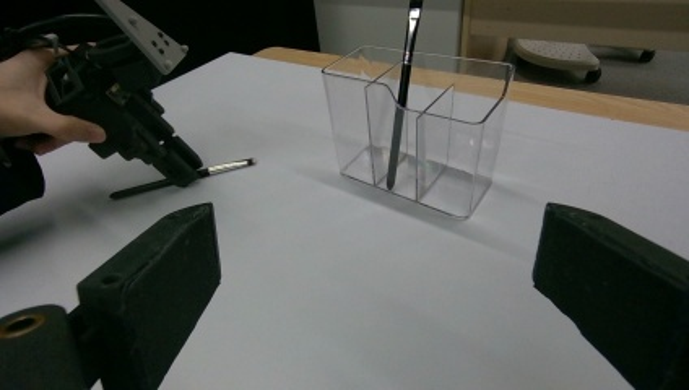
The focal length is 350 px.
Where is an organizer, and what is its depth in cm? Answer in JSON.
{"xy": [446, 90], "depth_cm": 26.4}
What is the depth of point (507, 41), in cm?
181.0
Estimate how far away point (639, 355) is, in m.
0.07
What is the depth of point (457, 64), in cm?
26.3
